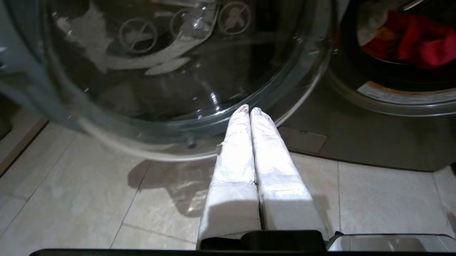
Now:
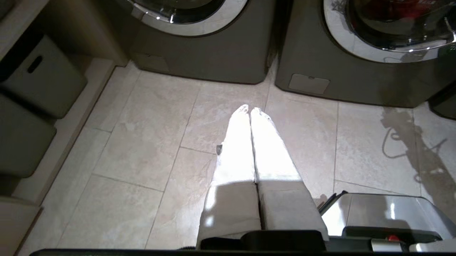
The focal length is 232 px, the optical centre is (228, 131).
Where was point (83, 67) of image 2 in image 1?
[12, 109]
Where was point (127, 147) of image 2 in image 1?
[46, 223]
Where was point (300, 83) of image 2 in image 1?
[289, 139]
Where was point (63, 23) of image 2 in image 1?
out of view
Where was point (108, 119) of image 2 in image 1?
[28, 180]
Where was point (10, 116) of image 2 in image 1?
out of view
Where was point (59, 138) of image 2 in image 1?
out of view
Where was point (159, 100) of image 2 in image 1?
[106, 155]
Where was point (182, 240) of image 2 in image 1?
out of view
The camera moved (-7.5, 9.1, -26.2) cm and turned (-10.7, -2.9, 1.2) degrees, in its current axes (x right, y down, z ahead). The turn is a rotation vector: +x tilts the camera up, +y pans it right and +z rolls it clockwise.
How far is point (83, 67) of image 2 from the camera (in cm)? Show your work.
Match in image 1: (12, 109)
Lens distortion: small
With the camera's turn undone = (12, 109) rotated by (10.7, 2.9, -1.2) degrees = (25, 70)
Parallax in x = 25 - 83 = -58 px
Pixels from centre = 25 - 228 = -203 px
Depth = (focal length * move right - pixels from centre * move ahead) / parallax = (232 * (-7.5) - (-203) * (-26.2)) / (-58) = (-1740 - 5318.6) / (-58) = -7058.6 / (-58) = 121.7 cm
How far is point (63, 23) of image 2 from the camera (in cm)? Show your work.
Match in image 1: out of view, so can't triangulate
Depth ≈ 102.6 cm
